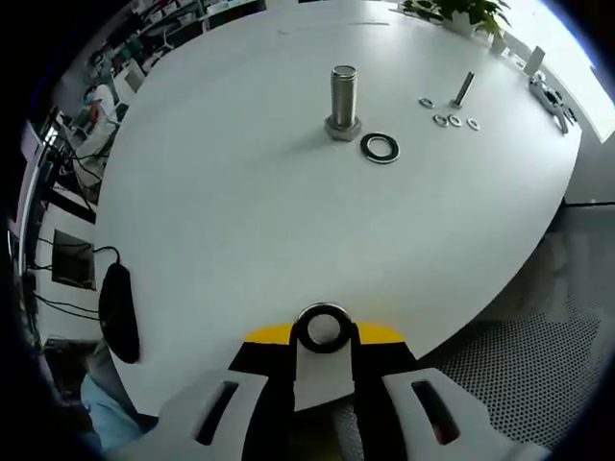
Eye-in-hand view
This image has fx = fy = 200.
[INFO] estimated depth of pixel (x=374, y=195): 14.8 centimeters
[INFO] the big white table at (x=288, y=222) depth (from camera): 14.7 centimeters
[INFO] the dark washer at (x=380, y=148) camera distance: 16.0 centimeters
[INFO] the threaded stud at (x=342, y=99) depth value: 12.4 centimeters
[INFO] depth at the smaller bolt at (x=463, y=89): 14.6 centimeters
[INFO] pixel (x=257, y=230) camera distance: 14.7 centimeters
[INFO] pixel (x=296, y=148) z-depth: 16.5 centimeters
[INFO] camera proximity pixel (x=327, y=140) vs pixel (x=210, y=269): pixel (x=210, y=269)
